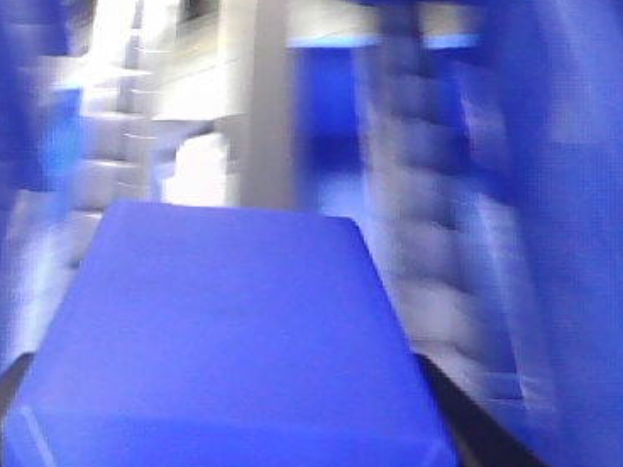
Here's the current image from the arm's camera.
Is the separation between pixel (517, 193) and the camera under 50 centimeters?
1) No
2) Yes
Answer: 2
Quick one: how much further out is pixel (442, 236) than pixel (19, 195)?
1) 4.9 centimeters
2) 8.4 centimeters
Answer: 2
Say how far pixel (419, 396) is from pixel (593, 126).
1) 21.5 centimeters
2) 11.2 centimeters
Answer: 1
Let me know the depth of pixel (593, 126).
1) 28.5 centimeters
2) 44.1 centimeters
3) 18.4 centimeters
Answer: 1
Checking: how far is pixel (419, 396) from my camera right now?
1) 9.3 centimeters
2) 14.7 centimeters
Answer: 1
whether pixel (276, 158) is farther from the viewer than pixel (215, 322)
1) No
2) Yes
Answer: 2
